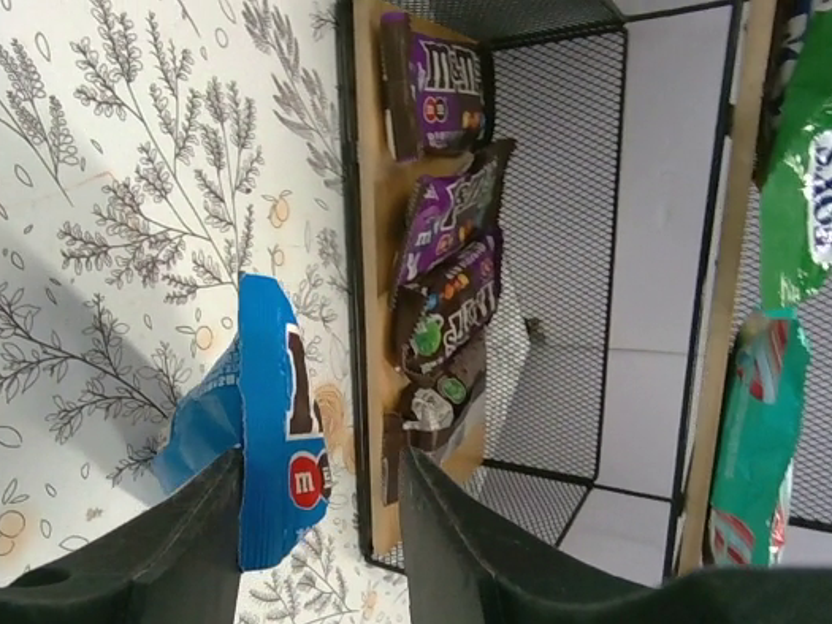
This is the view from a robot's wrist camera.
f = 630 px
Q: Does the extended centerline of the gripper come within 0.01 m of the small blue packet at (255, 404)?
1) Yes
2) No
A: 2) No
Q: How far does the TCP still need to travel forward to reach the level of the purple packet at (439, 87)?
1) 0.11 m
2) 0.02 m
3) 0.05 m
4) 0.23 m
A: 4) 0.23 m
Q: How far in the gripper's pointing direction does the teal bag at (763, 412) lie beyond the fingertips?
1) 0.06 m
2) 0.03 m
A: 1) 0.06 m
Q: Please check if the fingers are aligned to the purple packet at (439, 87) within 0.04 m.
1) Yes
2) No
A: 2) No
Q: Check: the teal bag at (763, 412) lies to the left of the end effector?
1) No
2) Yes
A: 1) No
